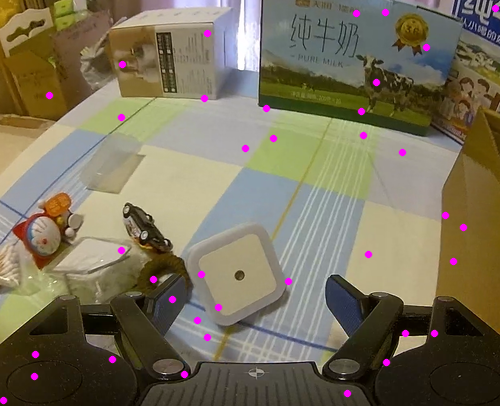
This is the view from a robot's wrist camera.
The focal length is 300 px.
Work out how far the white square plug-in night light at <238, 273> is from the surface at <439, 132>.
Straight line: 43.1 centimetres.
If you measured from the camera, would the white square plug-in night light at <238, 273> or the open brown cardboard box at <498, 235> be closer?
Should be the open brown cardboard box.
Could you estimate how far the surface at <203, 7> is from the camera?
About 45.3 centimetres from the camera.
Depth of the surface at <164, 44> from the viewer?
Depth: 40.6 centimetres.
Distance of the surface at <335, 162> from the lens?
The depth is 36.4 centimetres.
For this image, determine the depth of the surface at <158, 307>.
Approximately 9.6 centimetres.
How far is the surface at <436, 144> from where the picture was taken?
40.7 centimetres from the camera.
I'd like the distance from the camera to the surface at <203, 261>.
20.8 centimetres from the camera.
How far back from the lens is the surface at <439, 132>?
About 43.2 centimetres from the camera.
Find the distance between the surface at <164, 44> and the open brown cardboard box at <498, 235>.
They're about 47.3 centimetres apart.
